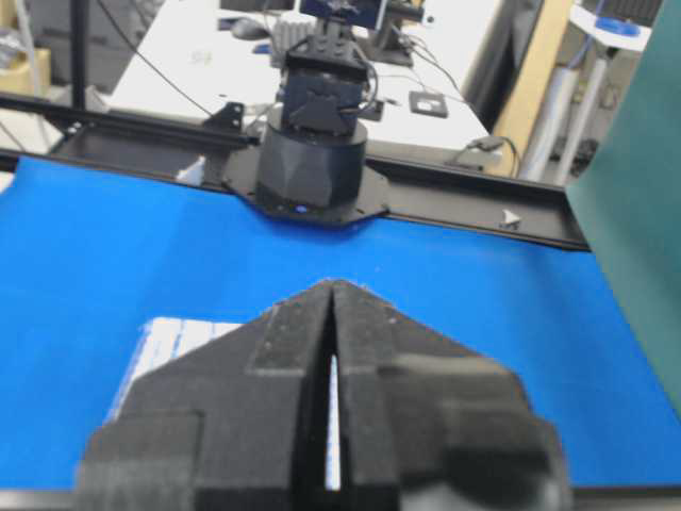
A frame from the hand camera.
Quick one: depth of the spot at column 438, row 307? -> Roughly 672mm from the viewpoint.
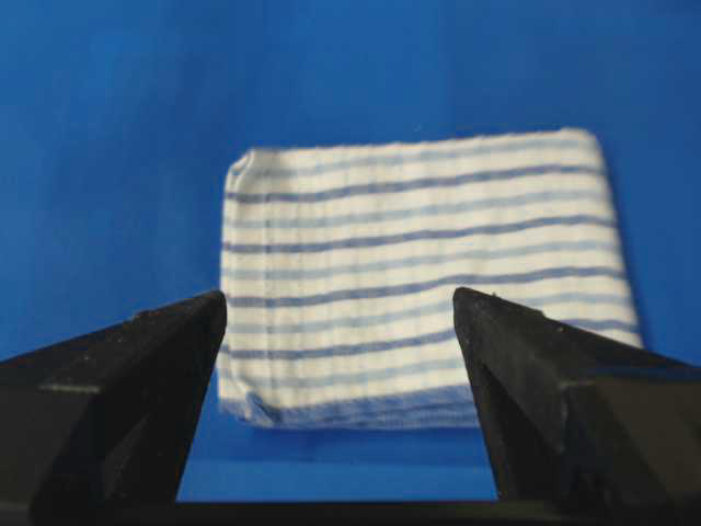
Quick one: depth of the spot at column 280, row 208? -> Roughly 333mm from the viewpoint.
